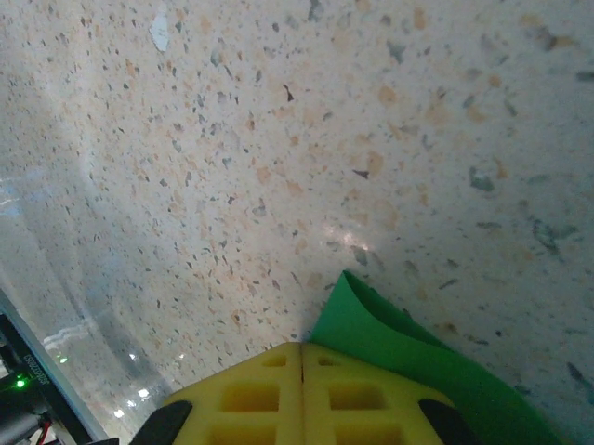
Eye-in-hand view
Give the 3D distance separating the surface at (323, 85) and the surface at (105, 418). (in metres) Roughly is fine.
0.29 m
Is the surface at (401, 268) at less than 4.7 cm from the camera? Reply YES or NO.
NO
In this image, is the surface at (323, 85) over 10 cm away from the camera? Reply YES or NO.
NO
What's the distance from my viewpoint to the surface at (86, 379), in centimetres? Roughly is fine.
25 cm
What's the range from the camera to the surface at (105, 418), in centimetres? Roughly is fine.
26 cm
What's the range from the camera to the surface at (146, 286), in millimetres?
142 mm
